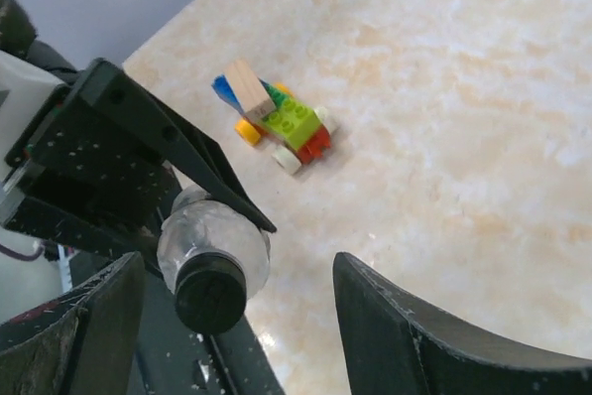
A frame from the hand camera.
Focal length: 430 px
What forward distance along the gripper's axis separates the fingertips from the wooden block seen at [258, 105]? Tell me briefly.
Approximately 8.1 inches.
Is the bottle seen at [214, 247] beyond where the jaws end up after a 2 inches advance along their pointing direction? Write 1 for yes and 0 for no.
0
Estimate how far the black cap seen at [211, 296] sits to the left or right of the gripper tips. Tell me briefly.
Approximately 0.5 inches to the left.
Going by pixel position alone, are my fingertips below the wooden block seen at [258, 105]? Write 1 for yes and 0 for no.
1.
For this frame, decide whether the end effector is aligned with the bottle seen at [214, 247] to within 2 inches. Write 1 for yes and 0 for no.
1
